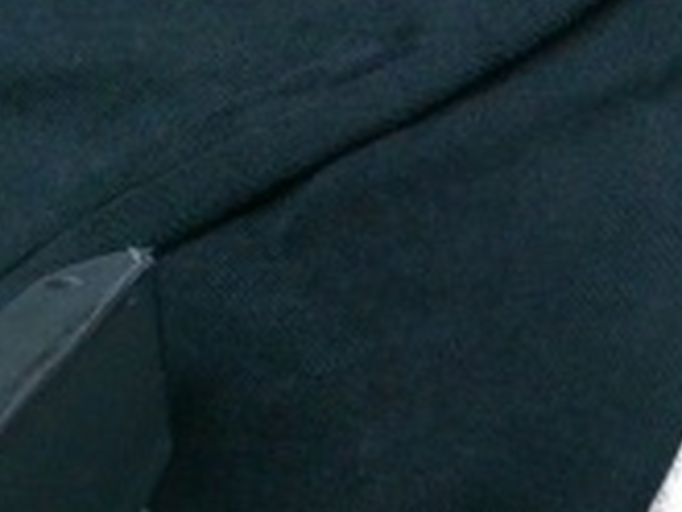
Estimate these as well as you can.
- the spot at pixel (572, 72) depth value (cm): 12
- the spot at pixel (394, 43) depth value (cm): 12
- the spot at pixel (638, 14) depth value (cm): 12
